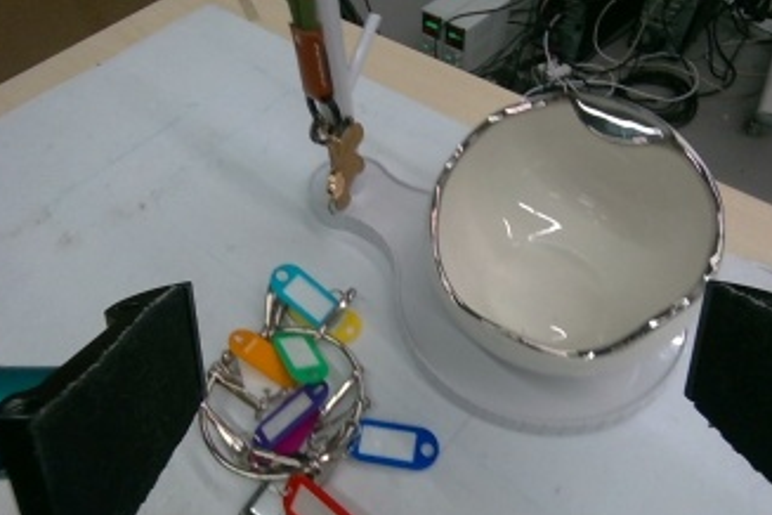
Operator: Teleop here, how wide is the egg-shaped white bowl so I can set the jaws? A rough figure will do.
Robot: 12 centimeters
